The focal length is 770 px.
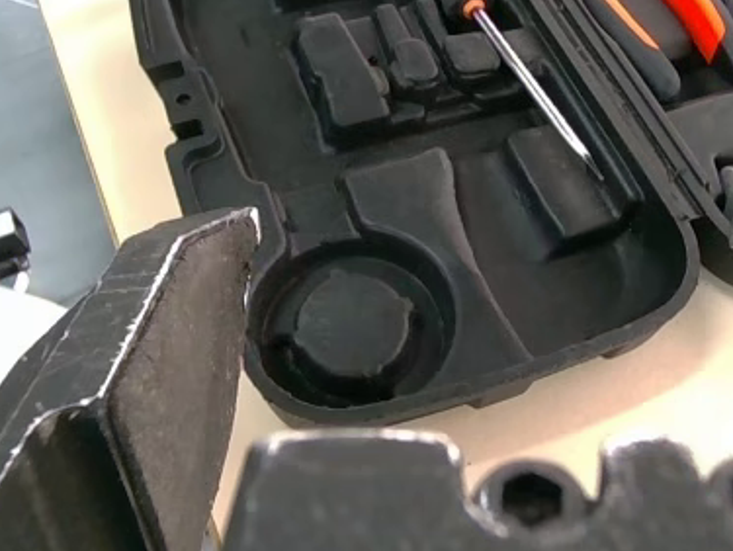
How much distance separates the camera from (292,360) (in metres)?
0.229

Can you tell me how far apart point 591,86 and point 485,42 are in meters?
0.043

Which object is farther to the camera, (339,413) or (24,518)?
(339,413)

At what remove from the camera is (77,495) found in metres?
0.064

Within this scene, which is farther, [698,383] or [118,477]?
[698,383]

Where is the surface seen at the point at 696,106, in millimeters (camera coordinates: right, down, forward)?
(117, -60, 261)

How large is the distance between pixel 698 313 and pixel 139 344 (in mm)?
217

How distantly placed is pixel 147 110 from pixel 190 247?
22.1cm

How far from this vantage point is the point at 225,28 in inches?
11.85

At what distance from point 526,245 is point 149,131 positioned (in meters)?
0.139

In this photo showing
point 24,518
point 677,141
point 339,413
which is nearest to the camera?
point 24,518

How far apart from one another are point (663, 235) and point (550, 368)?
6.5cm

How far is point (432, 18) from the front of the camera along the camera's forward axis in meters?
0.288

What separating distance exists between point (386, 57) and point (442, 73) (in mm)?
24

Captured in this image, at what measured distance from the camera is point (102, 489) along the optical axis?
0.215ft

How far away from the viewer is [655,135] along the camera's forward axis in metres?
0.251

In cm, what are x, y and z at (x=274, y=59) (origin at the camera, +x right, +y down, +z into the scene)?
(-3.4, -8.2, 29.3)

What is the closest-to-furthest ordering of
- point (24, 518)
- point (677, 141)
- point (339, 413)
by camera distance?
point (24, 518) → point (339, 413) → point (677, 141)

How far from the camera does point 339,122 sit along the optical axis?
0.264 m

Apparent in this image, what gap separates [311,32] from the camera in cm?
27.7

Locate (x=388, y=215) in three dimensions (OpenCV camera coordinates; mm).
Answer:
(7, -19, 241)

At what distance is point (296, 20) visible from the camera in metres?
0.296

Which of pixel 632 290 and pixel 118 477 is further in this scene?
pixel 632 290
